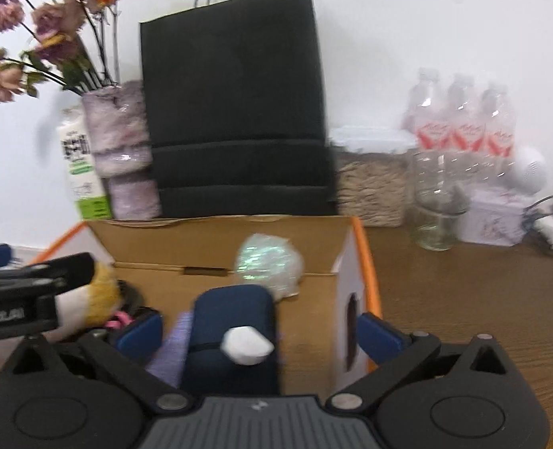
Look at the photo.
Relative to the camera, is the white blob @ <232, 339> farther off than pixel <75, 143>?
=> No.
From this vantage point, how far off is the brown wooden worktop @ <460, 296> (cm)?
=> Close to 26.0 cm.
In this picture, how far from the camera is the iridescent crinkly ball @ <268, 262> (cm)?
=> Looks like 24.9 cm.
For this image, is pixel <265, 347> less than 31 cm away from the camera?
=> Yes.
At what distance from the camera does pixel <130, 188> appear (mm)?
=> Maybe 449 mm.
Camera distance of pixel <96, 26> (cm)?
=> I'd estimate 29.0 cm.
